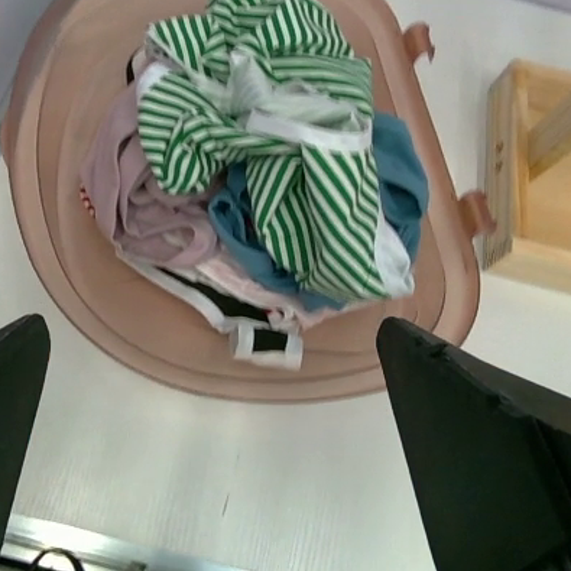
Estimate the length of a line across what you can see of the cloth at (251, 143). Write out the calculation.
Actual span ≈ 15.7 cm
Edge pixels: (150, 164), (371, 119)
Span in the image = √((371 - 150)² + (164 - 119)²) = 226 px
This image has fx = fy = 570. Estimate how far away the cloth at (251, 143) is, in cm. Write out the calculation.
Depth = focal length × actual span / span in the image = 570 × 15.7 / 226 = 39.6 cm
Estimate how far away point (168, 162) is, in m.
0.407
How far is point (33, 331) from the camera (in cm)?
13.2
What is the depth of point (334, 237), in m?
0.364
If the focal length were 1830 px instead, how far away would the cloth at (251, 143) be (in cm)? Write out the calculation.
Depth = focal length × actual span / span in the image = 1830 × 15.7 / 226 = 127.1 cm
